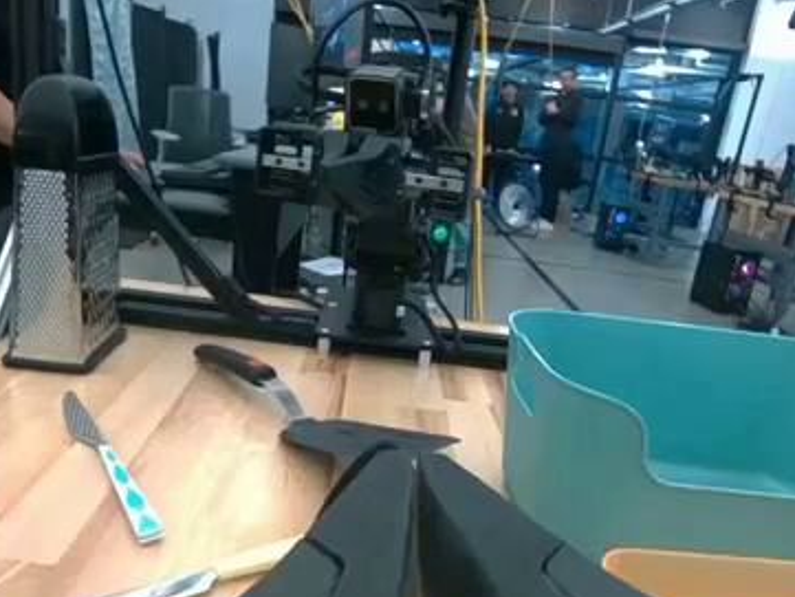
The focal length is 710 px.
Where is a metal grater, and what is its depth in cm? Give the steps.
Location: (67, 331)
Endpoints: (62, 368), (75, 78)
Apparent size = √((75 − 62)² + (368 − 78)²) = 290 px
Physical size ≈ 24.4 cm
Distance from the camera = focal length × physical size / apparent size = 710 × 24.4 / 290 = 59.7 cm
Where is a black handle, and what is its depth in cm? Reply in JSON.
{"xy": [214, 355], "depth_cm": 65.6}
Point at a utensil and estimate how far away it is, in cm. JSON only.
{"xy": [146, 523], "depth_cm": 41.0}
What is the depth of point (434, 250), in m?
0.737
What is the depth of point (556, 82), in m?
6.031
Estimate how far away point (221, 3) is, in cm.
550.3
